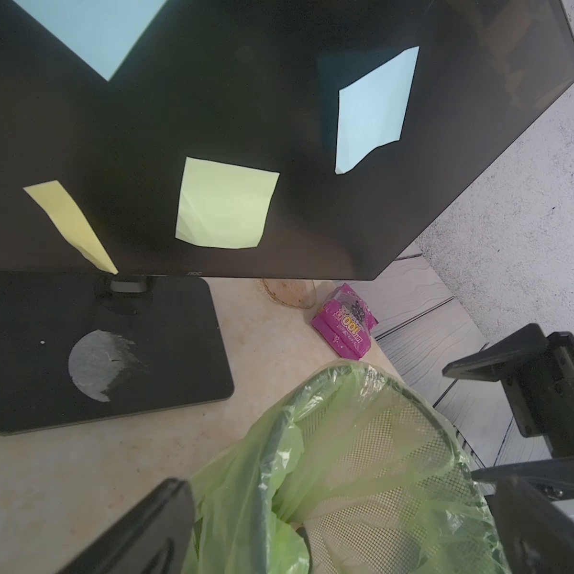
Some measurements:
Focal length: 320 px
| the yellow-green sticky note at x=49, y=194 from gripper fingertips | 9.6 inches |
| the light-blue sticky note at x=374, y=98 left-right relation to gripper | Right |
| the light-blue sticky note at x=374, y=98 offset above or below gripper aim (wrist camera) | Up 4.1 inches |
